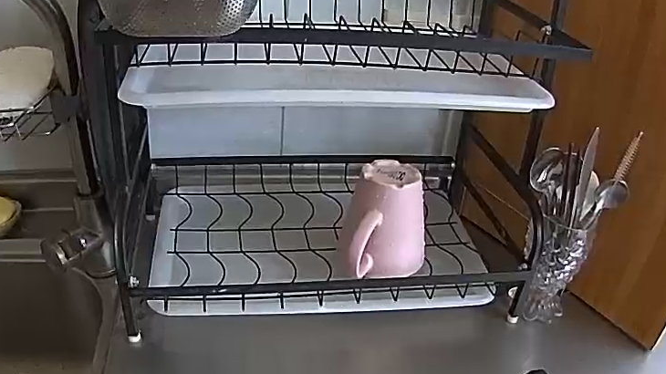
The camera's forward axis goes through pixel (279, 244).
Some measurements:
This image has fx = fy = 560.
> how far is the pink mug from the camera along each axis (x right, y down, z forward)? give three numbers in centimetres.
(9.6, 1.2, 54.8)
